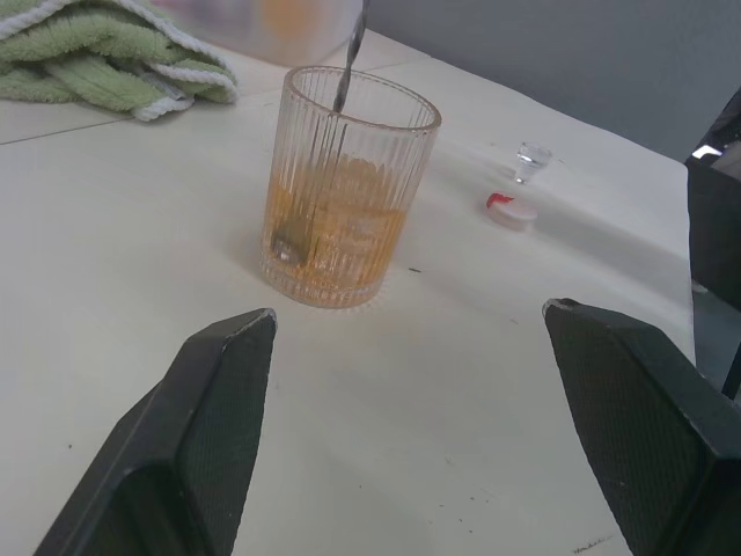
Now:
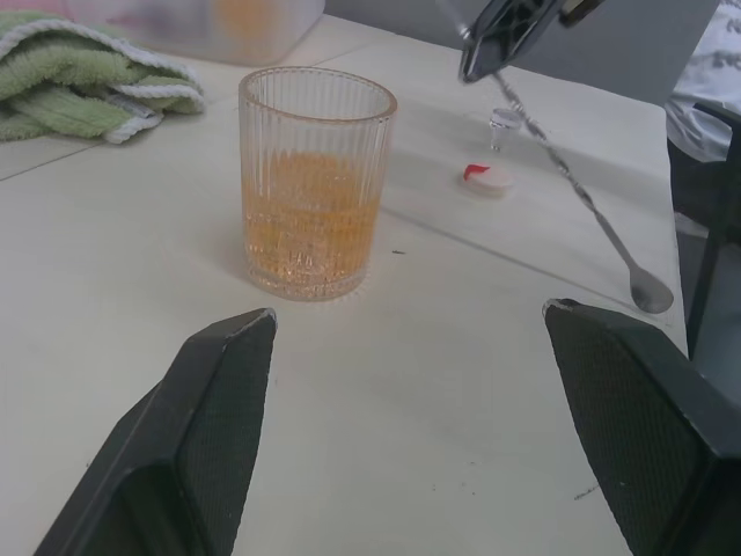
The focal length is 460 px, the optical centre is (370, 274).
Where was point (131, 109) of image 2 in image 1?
[163, 89]
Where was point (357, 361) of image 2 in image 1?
[363, 376]
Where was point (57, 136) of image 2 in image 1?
[85, 105]
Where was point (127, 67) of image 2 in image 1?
[167, 47]
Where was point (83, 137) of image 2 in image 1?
[112, 109]
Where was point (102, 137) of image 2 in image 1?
[130, 112]
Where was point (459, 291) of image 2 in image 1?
[473, 318]
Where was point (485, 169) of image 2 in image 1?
[509, 200]
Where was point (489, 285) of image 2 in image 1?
[504, 316]
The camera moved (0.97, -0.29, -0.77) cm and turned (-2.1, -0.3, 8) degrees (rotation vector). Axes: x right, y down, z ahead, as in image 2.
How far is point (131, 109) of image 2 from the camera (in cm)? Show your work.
Same point in image 1: (163, 89)
Lens distortion: small
With the camera's turn undone = (163, 89) rotated by (2.1, 0.3, -8) degrees = (138, 101)
Parallax in y = 101 - 109 = -8 px, too small to triangulate
Depth ≈ 32.9 cm
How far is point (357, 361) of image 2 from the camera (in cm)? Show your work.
Same point in image 1: (363, 376)
Lens distortion: small
With the camera's turn undone = (363, 376) rotated by (2.1, 0.3, -8) degrees = (378, 358)
Parallax in x = 378 - 357 = 21 px
Pixels from centre = 378 - 370 = 8 px
Depth = (focal length * move right - pixels from centre * move ahead) / parallax = (460 * 0.97 - 8 * (-0.77)) / 21 = (446.2 - (-6.16)) / 21 = 452.36 / 21 = 21.5 cm
